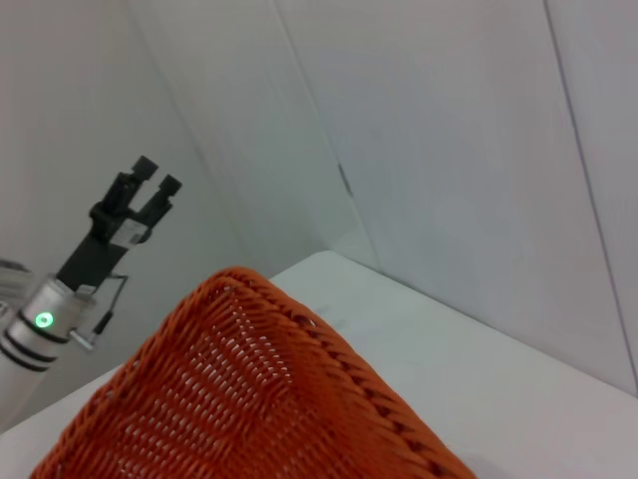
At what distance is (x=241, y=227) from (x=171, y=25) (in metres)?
0.516

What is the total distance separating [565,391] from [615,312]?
0.316 feet

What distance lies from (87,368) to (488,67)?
3.915 feet

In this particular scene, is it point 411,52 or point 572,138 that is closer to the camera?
point 572,138

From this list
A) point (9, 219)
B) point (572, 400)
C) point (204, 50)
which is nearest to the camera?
point (572, 400)

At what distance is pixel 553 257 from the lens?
0.465m

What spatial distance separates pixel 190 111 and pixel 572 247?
0.998m

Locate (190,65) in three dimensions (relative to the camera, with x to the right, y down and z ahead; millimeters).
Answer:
(-244, -317, 1098)

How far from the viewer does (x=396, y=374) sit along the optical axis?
0.601 meters

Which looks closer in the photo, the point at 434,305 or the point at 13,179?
the point at 434,305

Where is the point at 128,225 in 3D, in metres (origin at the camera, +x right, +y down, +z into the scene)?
(-0.206, -0.017, 0.632)

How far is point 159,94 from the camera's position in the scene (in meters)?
1.303

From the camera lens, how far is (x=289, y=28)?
670 millimetres

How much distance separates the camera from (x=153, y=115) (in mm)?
1308

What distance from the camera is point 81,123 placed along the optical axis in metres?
1.234

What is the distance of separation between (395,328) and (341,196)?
0.662 feet

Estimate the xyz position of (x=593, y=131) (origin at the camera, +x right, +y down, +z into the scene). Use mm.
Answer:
(161, -66, 367)

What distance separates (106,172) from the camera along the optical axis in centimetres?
128.1

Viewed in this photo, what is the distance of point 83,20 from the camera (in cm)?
119.4

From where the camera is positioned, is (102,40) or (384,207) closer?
(384,207)

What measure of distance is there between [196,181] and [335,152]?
728 millimetres

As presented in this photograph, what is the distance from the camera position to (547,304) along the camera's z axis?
0.505 m

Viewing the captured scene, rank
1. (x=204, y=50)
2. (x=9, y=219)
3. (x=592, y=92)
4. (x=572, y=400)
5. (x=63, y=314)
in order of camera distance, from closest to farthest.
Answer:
(x=592, y=92) → (x=572, y=400) → (x=63, y=314) → (x=204, y=50) → (x=9, y=219)
